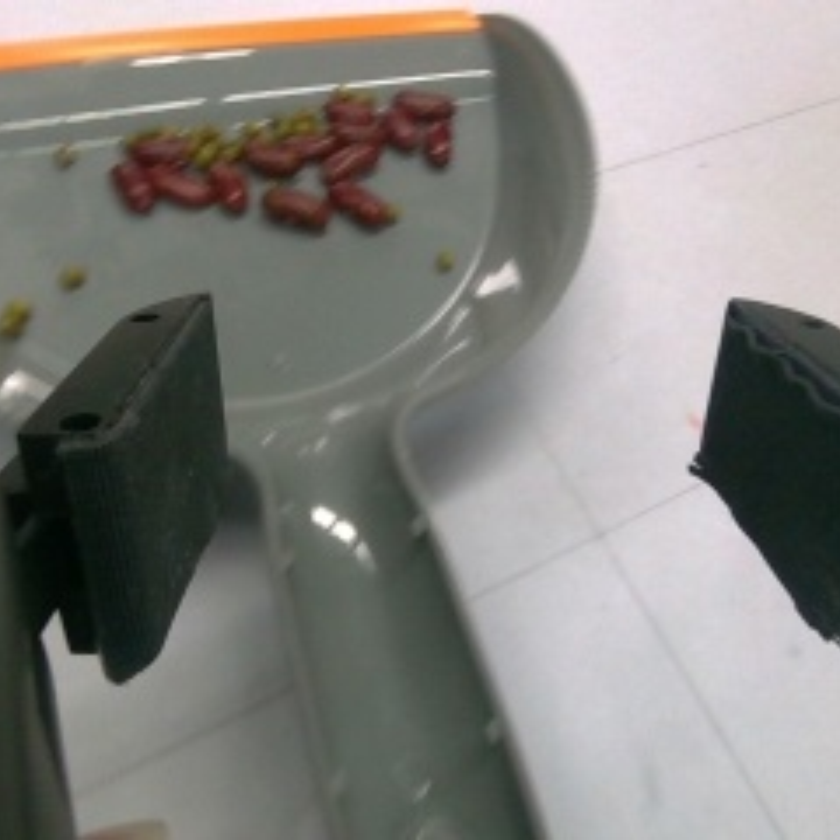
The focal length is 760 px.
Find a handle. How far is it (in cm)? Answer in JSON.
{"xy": [407, 726], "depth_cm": 14.4}
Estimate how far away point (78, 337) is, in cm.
17.1
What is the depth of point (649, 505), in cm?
17.2
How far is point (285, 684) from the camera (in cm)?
14.4
